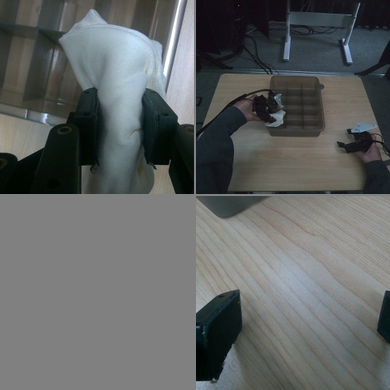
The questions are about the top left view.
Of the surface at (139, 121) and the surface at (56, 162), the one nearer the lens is the surface at (56, 162).
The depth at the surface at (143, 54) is 9.4 centimeters.
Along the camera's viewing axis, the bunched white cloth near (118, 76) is 8.9 centimeters out.
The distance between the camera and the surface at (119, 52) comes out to 9.1 centimeters.
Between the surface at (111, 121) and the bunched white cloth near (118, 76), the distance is 2.3 centimeters.
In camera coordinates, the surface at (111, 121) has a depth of 8.7 centimeters.
